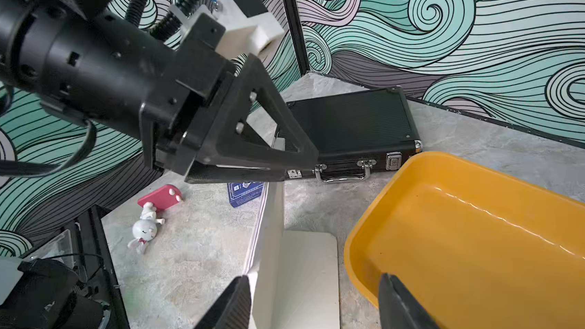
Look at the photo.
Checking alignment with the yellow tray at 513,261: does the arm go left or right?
For the yellow tray at 513,261, it's right.
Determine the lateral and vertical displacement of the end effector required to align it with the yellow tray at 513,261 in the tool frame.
Shift 27.6 centimeters to the right and 17.1 centimeters down.
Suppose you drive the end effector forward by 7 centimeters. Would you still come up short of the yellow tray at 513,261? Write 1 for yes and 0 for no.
1
